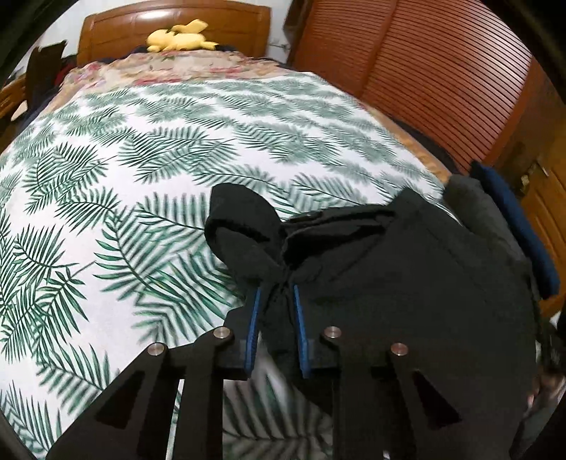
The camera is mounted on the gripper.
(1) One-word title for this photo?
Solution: Bedroom
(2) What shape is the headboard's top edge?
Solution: gently curved
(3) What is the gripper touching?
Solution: dark cloth
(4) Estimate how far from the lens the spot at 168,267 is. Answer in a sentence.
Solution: By my estimate, the spot at 168,267 is 0.167 m from the camera.
